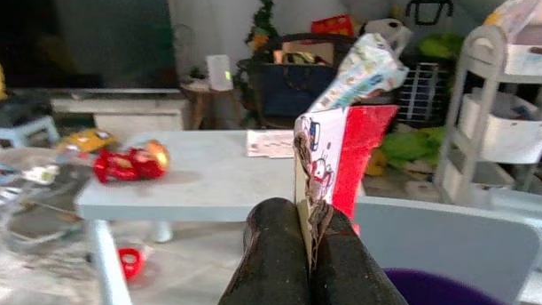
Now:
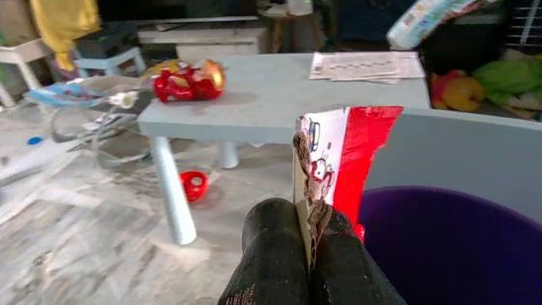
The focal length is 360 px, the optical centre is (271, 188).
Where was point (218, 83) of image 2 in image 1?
[163, 163]
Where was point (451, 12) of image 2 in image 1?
[358, 98]
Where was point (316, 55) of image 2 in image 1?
[249, 133]
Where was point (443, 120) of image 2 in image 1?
[396, 208]
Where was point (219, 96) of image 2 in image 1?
[162, 175]
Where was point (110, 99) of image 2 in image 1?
[25, 174]
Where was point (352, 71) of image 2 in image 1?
[286, 148]
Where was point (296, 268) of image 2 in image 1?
on the gripper
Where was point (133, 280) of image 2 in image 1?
out of view
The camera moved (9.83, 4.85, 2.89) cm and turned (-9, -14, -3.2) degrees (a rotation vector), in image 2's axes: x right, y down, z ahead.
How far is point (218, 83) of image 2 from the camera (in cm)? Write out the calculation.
Same point in image 1: (163, 163)
Lens distortion: small
Corrected for the turn = (163, 163) rotated by (9, 14, 3.2) degrees = (256, 104)
Parallax in x = 256 − 218 = 38 px
Pixels from centre = 256 − 271 = -15 px
Depth = (focal length × move right − pixels from centre × move ahead) / parallax = (360 × 9.83 − (-15) × 2.89) / 38 = (3538.8 − (-43.35)) / 38 = 3582.15 / 38 = 94.3 cm
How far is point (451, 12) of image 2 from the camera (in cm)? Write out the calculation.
Same point in image 1: (358, 98)
Lens distortion: small
Corrected for the turn = (358, 98) rotated by (9, 14, 3.2) degrees = (475, 30)
Parallax in x = 475 − 451 = 24 px
Pixels from centre = 475 − 271 = 204 px
Depth = (focal length × move right − pixels from centre × move ahead) / parallax = (360 × 9.83 − 204 × 2.89) / 24 = (3538.8 − 589.56) / 24 = 2949.24 / 24 = 122.9 cm
